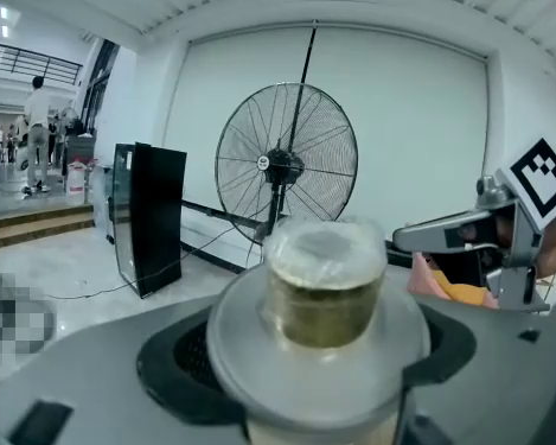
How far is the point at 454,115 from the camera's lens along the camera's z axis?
0.90 meters

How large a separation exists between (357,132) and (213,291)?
181.4 centimetres

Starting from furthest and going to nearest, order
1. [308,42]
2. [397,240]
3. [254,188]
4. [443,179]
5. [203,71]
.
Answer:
[203,71] → [308,42] → [443,179] → [254,188] → [397,240]

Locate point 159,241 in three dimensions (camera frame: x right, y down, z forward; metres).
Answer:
(-0.883, 0.154, 1.261)

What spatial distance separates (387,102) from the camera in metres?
1.12

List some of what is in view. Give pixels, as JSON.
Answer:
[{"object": "container", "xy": [323, 286]}]

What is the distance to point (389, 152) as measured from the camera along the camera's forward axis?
47.98 inches

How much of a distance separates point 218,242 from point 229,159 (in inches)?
42.52

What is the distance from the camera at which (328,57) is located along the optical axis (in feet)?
3.94

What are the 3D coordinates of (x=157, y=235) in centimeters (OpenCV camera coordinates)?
(-88.1, 10.9, 122.9)

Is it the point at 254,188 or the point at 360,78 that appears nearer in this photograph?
the point at 254,188

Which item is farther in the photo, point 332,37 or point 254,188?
point 332,37

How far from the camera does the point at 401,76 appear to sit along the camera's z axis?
1.00 metres

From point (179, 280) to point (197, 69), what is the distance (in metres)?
2.41

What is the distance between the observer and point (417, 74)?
3.067ft

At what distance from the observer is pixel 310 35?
1191mm

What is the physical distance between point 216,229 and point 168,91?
6.287 ft

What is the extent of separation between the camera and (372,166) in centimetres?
130.2
